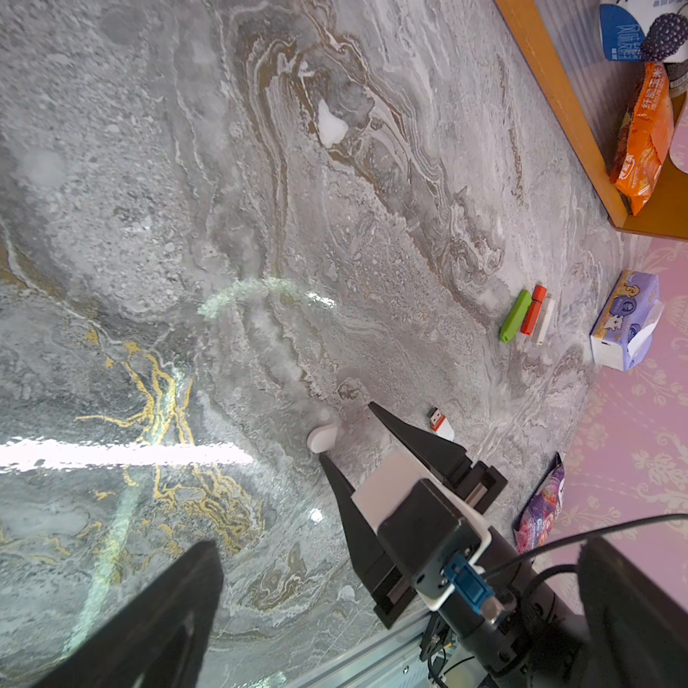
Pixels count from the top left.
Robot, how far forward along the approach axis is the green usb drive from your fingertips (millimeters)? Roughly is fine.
Roughly 318 mm.
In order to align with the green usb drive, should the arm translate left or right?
Right.
